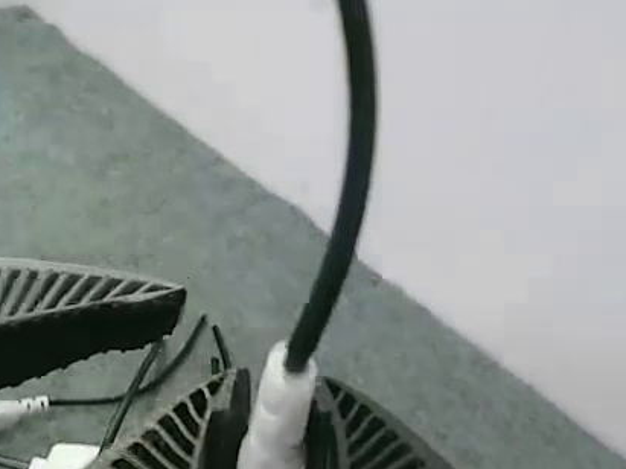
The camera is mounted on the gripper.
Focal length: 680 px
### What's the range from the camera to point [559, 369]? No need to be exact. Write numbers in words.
forty-seven centimetres

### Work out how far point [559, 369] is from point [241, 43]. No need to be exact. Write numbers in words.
thirty-four centimetres

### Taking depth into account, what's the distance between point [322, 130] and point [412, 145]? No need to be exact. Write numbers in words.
eight centimetres

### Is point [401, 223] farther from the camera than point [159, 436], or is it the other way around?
point [401, 223]

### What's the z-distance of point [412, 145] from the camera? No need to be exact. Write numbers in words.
forty-seven centimetres

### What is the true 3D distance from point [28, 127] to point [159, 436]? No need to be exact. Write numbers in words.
fifty centimetres

